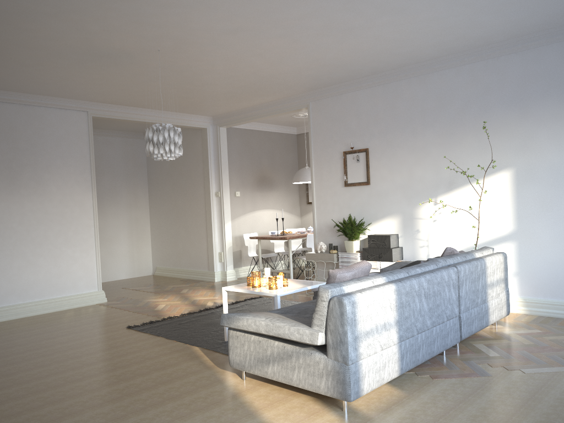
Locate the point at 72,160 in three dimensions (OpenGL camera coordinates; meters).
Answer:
(-2.83, 0.79, -6.60)

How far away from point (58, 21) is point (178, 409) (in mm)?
3118

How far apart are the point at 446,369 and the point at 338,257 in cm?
298

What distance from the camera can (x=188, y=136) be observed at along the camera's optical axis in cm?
864

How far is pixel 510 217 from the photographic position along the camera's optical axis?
5085 mm

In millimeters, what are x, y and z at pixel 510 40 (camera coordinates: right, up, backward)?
(2299, 1795, -4905)

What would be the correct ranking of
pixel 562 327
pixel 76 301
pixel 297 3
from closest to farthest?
pixel 297 3 → pixel 562 327 → pixel 76 301

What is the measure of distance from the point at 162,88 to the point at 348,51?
97.3 inches

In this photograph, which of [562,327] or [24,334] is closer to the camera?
[562,327]

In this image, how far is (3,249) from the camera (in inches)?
235

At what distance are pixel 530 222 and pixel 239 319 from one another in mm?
3311

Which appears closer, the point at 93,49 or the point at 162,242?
the point at 93,49

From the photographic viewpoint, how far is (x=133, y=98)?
6.62 m

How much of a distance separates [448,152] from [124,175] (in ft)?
20.2

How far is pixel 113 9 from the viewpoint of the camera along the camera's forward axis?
373cm

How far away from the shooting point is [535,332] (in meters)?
4.32

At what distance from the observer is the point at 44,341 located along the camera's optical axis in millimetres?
4842

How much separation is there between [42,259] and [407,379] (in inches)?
196

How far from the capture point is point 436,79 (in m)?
5.56

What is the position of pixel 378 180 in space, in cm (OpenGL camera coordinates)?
(122, 49, -615)

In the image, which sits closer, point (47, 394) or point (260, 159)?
point (47, 394)

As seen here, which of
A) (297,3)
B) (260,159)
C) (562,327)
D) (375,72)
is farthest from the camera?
(260,159)

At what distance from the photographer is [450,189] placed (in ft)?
18.1
